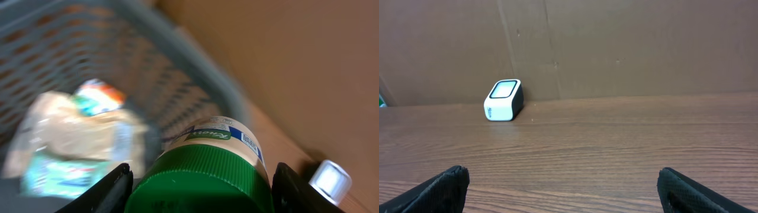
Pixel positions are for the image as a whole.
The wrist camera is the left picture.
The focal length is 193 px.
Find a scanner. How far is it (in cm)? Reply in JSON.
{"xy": [329, 177], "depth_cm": 55.4}
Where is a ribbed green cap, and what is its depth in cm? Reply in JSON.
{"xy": [204, 181], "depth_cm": 6.7}
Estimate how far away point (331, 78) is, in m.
0.446
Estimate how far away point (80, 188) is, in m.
0.346
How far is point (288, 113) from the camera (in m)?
0.605
